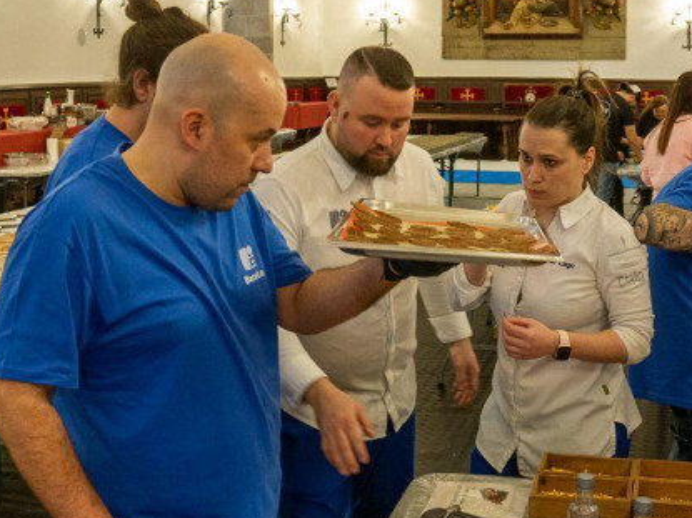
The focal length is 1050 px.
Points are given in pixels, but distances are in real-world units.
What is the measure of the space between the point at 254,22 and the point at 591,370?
56.4ft

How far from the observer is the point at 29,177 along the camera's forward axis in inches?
337

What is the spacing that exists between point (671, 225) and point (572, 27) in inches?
704

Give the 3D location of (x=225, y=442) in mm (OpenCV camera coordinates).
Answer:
(-202, 311, 1797)

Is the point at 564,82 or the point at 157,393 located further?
the point at 564,82

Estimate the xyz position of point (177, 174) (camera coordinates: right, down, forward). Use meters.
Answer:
(-0.28, -0.14, 1.78)

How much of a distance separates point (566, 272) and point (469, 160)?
42.0 feet

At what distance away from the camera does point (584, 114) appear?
2.68 meters

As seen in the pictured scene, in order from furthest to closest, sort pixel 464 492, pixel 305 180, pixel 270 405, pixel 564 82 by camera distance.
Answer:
pixel 564 82, pixel 305 180, pixel 464 492, pixel 270 405

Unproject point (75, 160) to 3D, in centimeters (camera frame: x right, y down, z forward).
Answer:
(-70, -26, 276)

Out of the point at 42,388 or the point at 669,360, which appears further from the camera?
the point at 669,360

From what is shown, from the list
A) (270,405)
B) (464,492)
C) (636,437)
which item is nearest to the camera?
(270,405)

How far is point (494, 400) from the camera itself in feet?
9.25

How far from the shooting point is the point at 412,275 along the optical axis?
190 cm

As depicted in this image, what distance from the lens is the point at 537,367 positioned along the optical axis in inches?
105

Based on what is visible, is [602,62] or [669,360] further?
[602,62]

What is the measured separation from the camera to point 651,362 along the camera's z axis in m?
3.08

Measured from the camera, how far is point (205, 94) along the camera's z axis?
169cm

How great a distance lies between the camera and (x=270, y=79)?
1.75m

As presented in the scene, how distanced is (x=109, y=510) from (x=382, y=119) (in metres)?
1.26

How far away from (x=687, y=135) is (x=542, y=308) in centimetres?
439

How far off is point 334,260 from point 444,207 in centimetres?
40

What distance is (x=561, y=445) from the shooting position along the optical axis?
2685 mm
